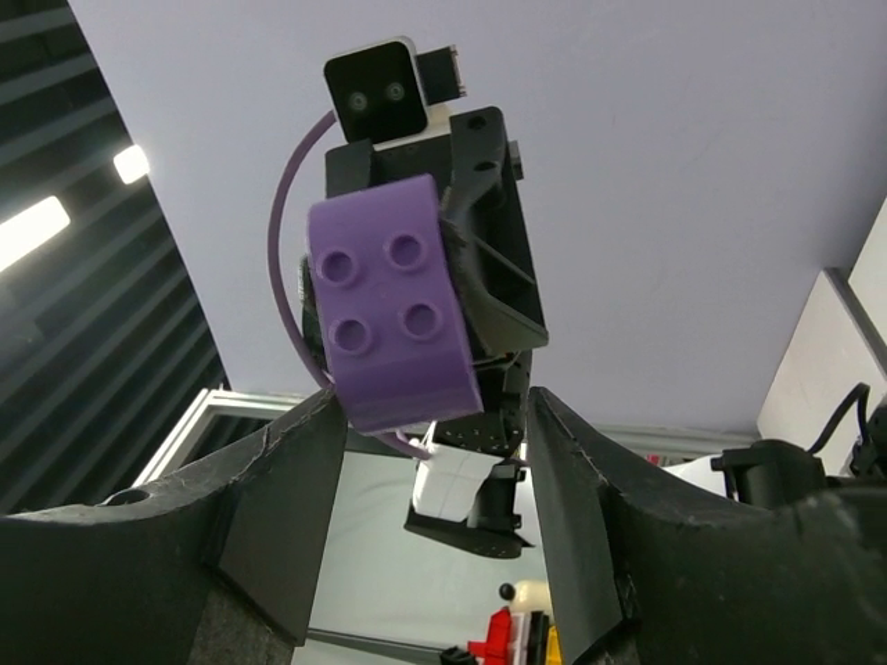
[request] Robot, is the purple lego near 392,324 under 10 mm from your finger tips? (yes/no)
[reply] No
